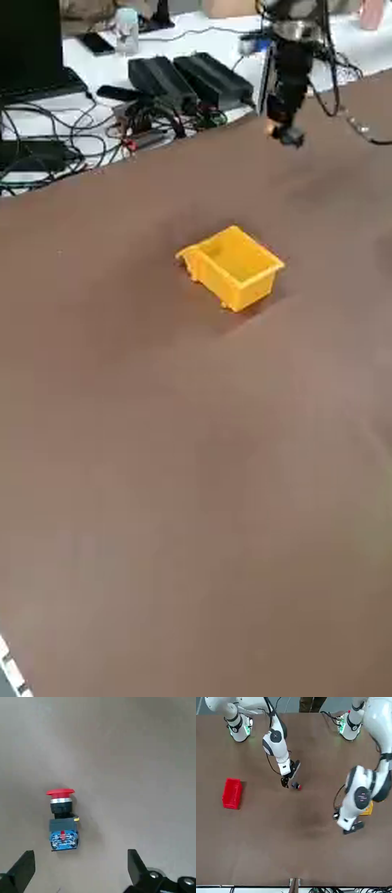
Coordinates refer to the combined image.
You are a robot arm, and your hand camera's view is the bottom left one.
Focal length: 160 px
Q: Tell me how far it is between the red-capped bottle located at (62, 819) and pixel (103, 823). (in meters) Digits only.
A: 0.062
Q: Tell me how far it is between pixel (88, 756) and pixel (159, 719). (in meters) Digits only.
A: 0.129
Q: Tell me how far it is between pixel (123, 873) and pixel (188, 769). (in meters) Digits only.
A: 0.182
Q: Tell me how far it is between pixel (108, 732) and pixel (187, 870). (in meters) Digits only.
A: 0.232
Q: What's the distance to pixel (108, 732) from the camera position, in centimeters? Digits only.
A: 24.4
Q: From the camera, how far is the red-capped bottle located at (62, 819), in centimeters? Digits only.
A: 19.6
